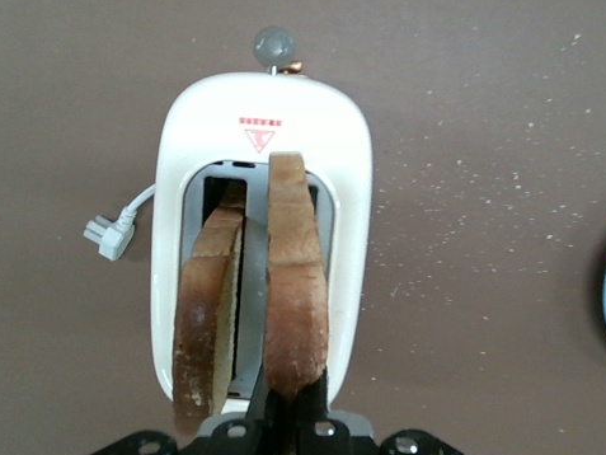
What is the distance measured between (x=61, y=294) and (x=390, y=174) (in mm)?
329

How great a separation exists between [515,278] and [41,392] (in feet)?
1.56

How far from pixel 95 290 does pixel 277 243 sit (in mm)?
382

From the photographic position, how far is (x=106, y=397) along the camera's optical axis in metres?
0.50

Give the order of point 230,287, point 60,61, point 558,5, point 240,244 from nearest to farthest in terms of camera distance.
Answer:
point 230,287
point 240,244
point 558,5
point 60,61

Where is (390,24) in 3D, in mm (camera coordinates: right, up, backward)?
(74, 172, -407)

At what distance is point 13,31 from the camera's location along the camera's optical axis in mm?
424

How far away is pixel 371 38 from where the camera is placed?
41.0 centimetres

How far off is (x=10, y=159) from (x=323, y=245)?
327 millimetres

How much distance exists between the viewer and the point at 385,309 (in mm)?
467

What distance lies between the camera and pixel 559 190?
0.43 meters

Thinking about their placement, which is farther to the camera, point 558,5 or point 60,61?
point 60,61

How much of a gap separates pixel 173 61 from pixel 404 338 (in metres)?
0.33

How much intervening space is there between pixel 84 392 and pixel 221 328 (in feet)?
1.10

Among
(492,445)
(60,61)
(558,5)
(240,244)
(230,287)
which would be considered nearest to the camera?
(230,287)

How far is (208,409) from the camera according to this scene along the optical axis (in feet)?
0.78

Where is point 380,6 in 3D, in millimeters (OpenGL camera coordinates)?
(65, 186, -404)

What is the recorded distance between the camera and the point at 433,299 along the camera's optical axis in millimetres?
462

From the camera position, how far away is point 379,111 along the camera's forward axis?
42.4 cm

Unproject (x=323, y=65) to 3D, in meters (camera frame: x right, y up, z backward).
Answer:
(0.018, 0.140, -0.417)

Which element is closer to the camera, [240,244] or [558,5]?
[240,244]

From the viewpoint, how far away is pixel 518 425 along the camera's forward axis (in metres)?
0.49

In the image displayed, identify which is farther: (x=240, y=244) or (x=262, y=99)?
(x=240, y=244)
